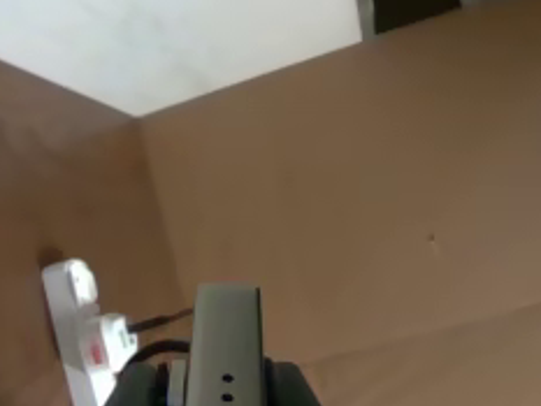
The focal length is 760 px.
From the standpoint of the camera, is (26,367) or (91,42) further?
(91,42)

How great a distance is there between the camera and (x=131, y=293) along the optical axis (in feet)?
2.975

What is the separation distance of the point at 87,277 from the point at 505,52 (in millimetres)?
643

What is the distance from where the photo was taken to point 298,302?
107.7 centimetres

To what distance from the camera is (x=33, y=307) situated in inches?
25.93

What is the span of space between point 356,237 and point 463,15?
0.341 meters

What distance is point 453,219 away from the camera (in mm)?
1037

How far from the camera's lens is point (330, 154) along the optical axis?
1072 mm

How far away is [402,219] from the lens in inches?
41.36

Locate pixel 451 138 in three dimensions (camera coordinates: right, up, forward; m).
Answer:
(0.243, 0.090, 1.039)

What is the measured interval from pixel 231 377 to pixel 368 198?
988mm

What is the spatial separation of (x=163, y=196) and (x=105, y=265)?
0.917ft

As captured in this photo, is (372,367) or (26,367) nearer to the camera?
(26,367)

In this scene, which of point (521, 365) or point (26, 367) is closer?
point (26, 367)

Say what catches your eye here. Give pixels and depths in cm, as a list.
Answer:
- socket (84, 351): 66.7 cm

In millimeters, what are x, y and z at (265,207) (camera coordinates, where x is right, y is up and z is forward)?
(-9, -5, 1089)

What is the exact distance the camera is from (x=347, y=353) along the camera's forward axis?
1.062 m

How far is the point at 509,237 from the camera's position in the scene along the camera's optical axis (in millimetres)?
1023
